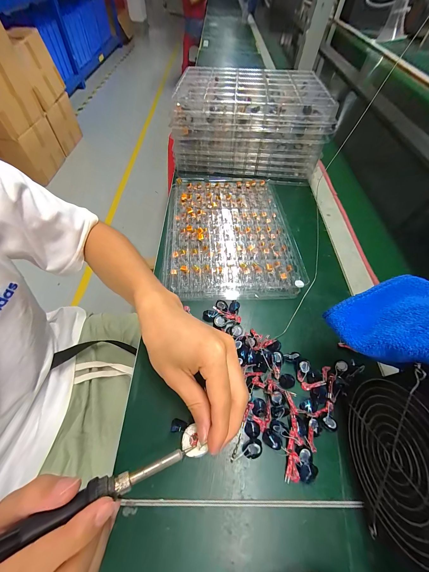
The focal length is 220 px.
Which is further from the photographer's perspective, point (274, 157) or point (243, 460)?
point (274, 157)

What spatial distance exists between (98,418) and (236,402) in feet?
1.02

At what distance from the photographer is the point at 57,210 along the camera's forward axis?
28.7cm

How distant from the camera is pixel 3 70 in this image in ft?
4.43

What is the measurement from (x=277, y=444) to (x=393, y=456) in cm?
9.2

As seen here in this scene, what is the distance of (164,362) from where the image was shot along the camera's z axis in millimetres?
200

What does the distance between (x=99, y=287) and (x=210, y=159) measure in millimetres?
943

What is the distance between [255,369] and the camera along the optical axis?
0.26 m

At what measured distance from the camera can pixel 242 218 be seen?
0.39 m

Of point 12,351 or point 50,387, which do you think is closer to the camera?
point 12,351

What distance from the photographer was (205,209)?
392mm

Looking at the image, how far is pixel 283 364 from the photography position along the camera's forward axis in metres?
0.26

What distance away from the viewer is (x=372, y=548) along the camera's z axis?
7.36 inches

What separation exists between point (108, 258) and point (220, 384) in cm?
21.9

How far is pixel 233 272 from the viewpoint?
1.060 feet

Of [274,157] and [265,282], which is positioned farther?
[274,157]

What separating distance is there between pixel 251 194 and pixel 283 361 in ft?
1.03

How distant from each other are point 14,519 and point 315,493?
0.782 feet

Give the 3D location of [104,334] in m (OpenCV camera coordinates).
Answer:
(-0.232, 0.103, 0.460)

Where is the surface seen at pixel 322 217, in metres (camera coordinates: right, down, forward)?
(0.210, -0.132, 0.423)

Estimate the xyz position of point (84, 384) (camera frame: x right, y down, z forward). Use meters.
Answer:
(-0.231, 0.175, 0.389)

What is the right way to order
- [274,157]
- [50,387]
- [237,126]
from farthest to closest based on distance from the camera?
1. [274,157]
2. [237,126]
3. [50,387]

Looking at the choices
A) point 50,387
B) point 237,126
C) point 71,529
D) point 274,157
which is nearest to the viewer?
point 71,529
